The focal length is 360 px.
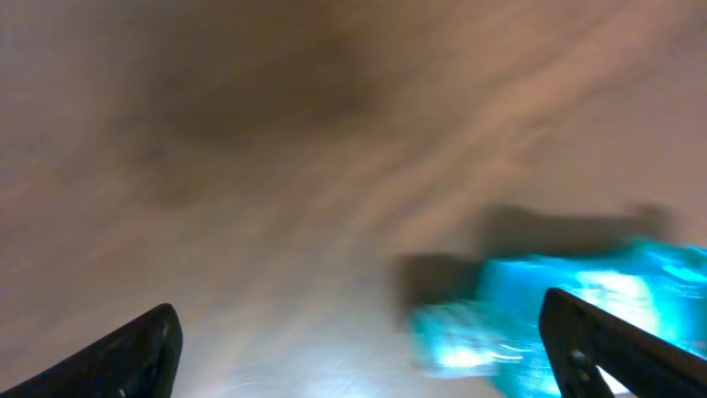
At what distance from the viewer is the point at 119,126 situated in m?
0.153

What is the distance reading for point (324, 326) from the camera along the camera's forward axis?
0.570ft

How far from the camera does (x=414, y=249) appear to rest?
18.5 cm

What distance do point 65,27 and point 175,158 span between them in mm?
67

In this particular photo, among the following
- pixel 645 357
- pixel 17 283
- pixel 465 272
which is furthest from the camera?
pixel 465 272

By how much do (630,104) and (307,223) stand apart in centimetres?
21.2

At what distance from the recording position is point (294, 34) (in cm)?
16.8

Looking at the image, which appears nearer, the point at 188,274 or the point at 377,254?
the point at 188,274

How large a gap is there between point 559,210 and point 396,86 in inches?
4.74

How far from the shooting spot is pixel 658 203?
226mm

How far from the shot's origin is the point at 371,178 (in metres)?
0.179

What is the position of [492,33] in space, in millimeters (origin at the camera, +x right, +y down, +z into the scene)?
(77, -89, 195)

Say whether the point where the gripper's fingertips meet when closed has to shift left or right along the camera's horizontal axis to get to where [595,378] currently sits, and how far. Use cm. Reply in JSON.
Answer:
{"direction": "right", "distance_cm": 5.6}

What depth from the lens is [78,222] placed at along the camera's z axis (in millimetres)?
148

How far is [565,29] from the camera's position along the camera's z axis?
0.207 meters

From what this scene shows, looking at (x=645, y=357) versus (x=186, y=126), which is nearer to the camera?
(x=645, y=357)

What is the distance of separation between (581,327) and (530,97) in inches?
6.26

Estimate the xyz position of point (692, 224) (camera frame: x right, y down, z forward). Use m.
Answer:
(0.224, 0.018, 0.233)

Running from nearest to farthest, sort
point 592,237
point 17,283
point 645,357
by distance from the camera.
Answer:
point 645,357, point 17,283, point 592,237

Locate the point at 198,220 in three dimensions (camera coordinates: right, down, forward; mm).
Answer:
(-68, 10, 159)

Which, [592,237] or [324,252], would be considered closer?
[324,252]

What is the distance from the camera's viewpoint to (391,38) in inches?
7.09

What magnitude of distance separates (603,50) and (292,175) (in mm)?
202

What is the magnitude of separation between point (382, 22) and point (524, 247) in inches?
5.63

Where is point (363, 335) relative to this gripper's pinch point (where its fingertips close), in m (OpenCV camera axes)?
(0.007, 0.034, 0.084)

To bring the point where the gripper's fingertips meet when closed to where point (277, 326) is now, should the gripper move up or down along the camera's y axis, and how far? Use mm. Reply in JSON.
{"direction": "down", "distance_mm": 26}

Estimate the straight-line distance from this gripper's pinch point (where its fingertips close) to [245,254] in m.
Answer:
0.085
